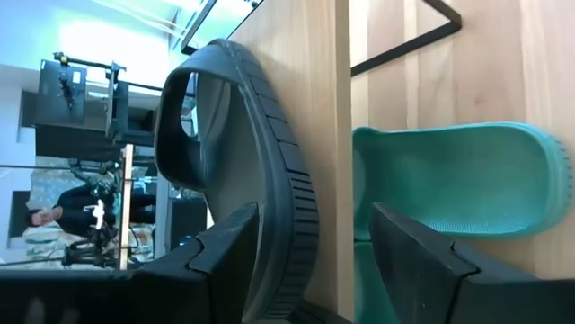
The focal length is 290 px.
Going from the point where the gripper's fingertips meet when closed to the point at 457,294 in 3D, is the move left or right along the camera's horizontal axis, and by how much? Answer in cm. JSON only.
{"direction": "right", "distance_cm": 2.4}

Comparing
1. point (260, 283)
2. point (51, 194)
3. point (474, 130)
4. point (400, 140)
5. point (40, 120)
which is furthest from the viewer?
point (51, 194)

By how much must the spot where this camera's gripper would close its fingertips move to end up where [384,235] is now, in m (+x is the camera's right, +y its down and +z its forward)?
(0.019, 0.003, -0.018)

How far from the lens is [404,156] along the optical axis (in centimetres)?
25.3

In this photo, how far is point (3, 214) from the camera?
3182 millimetres

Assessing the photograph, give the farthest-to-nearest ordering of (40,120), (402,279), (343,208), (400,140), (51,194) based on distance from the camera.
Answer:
(51,194) > (40,120) > (400,140) > (343,208) > (402,279)

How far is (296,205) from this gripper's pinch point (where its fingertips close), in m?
0.021

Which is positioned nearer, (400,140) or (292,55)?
(292,55)

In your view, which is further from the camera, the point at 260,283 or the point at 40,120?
the point at 40,120

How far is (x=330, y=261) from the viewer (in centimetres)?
14.7

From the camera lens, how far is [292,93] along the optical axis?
0.183m

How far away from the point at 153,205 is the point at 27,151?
1772 millimetres

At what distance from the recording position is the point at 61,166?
128.30 inches

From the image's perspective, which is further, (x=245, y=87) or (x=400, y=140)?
(x=400, y=140)

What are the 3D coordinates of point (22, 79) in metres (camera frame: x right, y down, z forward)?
(-3.108, -0.990, 3.333)

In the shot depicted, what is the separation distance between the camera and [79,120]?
2.567m

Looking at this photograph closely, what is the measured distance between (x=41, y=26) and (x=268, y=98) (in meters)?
4.658

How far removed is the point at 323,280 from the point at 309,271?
26mm

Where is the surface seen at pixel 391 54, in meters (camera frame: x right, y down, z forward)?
(0.106, -0.116, 0.304)

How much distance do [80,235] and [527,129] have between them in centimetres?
336.2

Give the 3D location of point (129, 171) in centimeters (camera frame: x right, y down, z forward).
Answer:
(-137.5, 5.4, 247.6)

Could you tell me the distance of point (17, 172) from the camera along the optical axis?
3238 mm

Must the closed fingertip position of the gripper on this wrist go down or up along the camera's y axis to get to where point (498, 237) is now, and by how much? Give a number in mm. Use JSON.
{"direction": "down", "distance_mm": 28}

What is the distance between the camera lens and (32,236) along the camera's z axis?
3.294m

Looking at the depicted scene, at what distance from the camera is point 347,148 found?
0.154 meters

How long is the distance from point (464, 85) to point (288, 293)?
222mm
